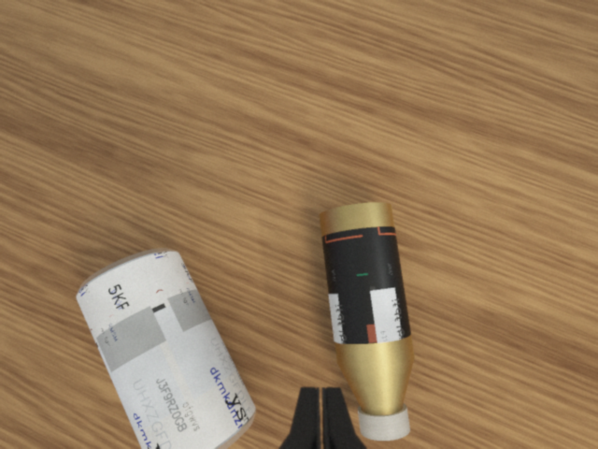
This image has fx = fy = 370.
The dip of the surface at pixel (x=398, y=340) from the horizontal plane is 33°.
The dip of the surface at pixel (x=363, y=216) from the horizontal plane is 5°.
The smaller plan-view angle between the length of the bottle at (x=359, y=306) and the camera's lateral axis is 84°.
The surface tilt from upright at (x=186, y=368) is 55°.
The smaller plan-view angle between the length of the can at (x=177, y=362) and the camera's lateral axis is 61°.
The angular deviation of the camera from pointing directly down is 9°.
